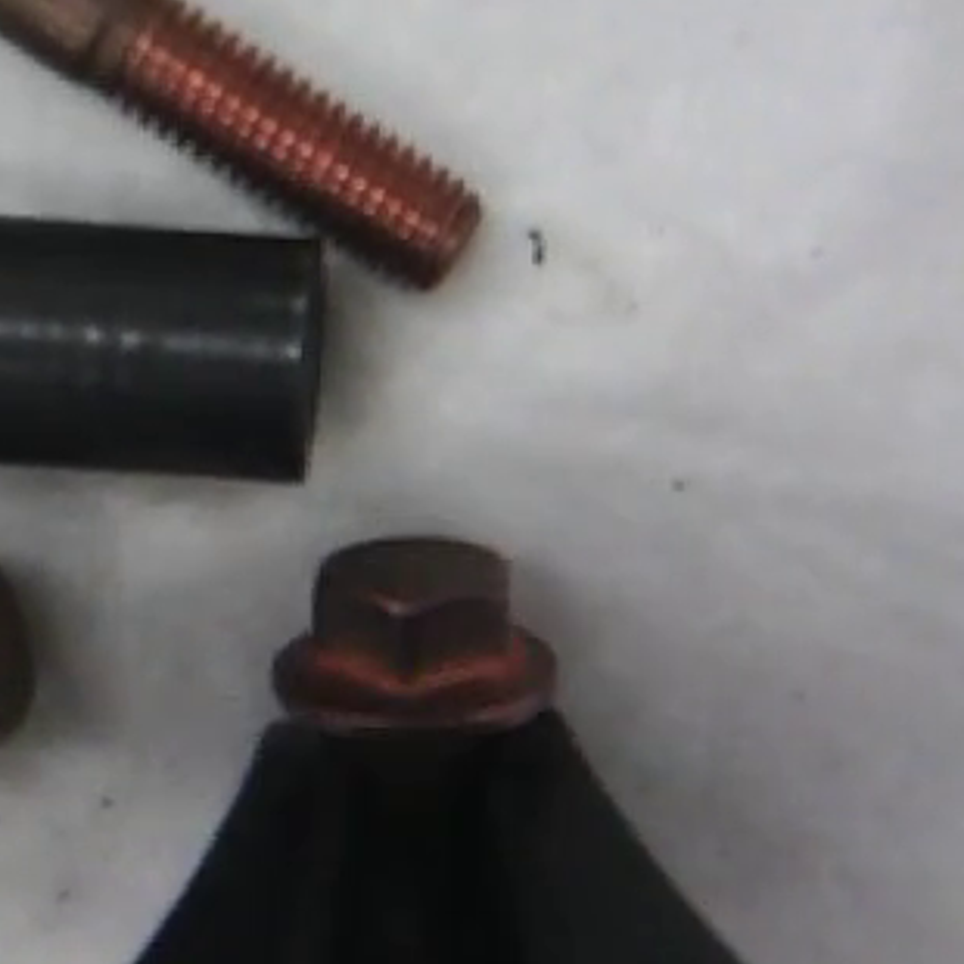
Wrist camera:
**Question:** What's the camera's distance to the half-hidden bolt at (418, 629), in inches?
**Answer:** 4.0 inches

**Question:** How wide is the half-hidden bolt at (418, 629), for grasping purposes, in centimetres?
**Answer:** 1.6 centimetres

